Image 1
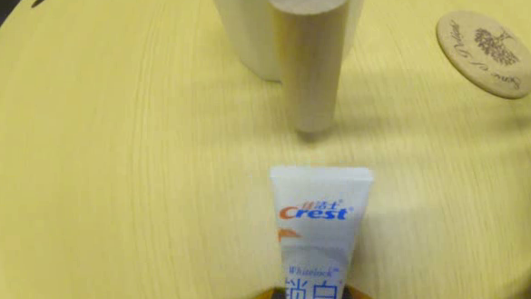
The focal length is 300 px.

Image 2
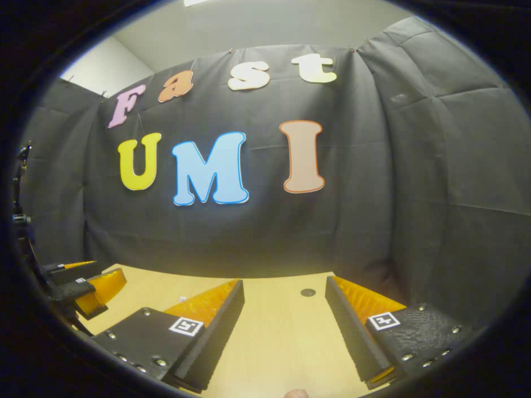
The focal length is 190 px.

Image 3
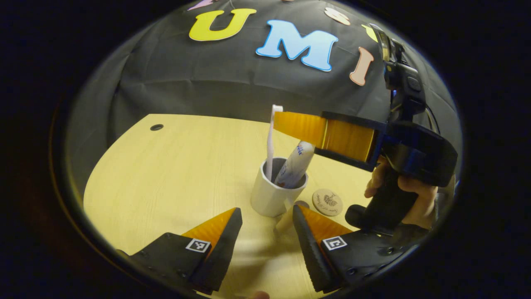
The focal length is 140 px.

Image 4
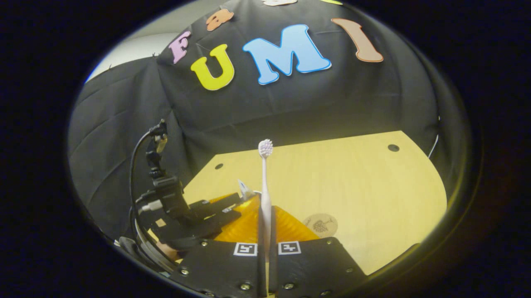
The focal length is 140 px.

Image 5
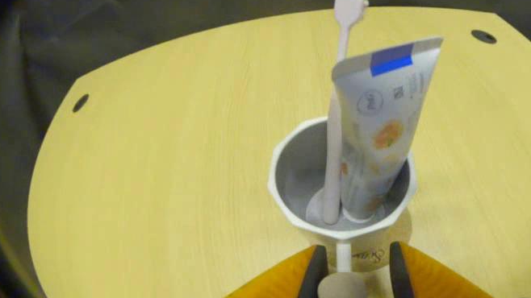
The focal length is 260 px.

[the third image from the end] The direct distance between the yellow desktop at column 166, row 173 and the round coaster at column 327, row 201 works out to 41 cm.
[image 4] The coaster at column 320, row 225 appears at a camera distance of 25 cm.
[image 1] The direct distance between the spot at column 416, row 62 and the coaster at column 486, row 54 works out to 7 cm.
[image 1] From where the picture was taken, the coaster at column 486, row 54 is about 17 cm away.
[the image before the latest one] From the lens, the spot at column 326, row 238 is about 7 cm away.
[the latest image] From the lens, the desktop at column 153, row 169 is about 33 cm away.
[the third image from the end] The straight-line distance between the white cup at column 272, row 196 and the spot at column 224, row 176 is 15 cm.
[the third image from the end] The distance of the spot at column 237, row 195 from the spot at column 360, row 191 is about 41 cm.
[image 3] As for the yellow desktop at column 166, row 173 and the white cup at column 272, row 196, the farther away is the yellow desktop.
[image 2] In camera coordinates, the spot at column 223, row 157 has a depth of 68 cm.
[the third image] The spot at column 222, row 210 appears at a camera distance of 23 cm.
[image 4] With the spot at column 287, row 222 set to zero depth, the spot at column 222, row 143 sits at 80 cm.
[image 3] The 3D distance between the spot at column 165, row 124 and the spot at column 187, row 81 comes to 26 cm.
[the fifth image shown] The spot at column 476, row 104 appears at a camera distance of 26 cm.
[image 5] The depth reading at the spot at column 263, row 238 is 24 cm.
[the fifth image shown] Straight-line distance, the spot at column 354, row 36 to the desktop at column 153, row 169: 40 cm.
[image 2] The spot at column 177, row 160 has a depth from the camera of 71 cm.
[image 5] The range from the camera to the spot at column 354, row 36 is 40 cm.
